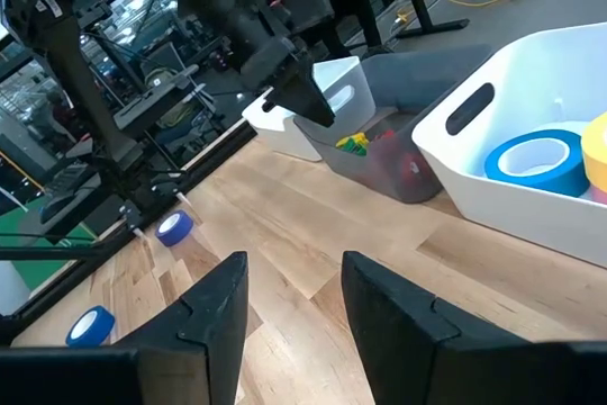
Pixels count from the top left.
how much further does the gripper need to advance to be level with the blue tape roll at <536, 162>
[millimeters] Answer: 160 millimeters.
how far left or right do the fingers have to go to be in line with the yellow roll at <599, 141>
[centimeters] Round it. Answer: 18 centimeters to the right.
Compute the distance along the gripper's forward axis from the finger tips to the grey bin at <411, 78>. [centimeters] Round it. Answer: 35 centimeters.
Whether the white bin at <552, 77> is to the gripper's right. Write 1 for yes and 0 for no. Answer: 1
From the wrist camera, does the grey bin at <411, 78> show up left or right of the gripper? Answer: Right.
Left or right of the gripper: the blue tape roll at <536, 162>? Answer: Right.
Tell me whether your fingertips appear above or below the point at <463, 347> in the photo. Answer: Above.
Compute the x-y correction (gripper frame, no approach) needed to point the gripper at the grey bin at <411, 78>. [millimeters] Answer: 161 millimeters to the right; 44 millimeters up.
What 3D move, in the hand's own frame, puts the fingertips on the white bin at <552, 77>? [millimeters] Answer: 215 millimeters to the right; 49 millimeters up; 202 millimeters forward.
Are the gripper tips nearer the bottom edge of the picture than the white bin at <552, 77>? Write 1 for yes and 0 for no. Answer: 1.
